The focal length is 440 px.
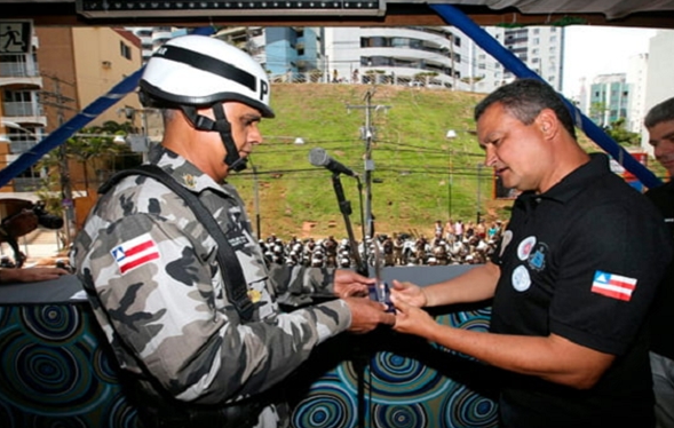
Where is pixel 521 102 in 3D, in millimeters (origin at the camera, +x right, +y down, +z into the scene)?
(648, -393, 1537)

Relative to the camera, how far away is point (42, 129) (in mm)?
26865

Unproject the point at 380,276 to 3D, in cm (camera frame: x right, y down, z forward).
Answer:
(18, 25, 175)

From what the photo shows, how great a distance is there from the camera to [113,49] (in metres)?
30.3

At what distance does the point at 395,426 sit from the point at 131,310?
5.70ft

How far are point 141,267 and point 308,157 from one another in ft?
2.54

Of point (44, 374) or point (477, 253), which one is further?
point (477, 253)

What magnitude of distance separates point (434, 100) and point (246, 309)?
47266 millimetres

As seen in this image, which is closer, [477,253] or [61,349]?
[61,349]

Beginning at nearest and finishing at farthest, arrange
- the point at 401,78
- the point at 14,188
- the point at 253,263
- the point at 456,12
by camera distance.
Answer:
the point at 253,263 < the point at 456,12 < the point at 14,188 < the point at 401,78

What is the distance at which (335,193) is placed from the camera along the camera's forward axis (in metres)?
1.99

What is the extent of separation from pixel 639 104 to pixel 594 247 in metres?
70.3

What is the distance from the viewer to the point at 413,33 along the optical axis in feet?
205

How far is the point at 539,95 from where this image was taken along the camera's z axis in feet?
5.03

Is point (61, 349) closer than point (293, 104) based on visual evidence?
Yes

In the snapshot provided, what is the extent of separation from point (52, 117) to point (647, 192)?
32483 millimetres

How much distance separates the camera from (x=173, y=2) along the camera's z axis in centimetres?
252

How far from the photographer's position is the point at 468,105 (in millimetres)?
44865

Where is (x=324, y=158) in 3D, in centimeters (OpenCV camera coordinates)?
(-5, -21, 169)

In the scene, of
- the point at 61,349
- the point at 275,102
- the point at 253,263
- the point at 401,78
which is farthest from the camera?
the point at 401,78

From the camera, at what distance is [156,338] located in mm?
1131

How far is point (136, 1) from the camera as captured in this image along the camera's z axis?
253 cm

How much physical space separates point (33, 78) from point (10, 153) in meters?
4.63
